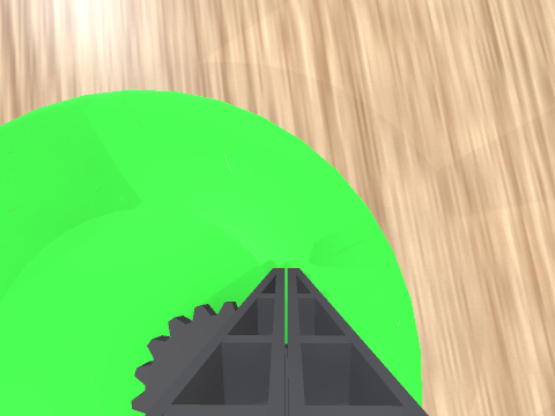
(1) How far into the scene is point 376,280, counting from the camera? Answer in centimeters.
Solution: 14.6 centimeters.
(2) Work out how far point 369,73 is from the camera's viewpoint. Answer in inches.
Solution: 7.0 inches.
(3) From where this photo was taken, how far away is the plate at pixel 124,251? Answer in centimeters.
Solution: 16.0 centimeters.
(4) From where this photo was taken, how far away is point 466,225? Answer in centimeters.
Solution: 16.6 centimeters.
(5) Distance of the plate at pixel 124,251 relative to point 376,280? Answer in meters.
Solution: 0.091 meters.
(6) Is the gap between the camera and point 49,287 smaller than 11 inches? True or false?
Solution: True.
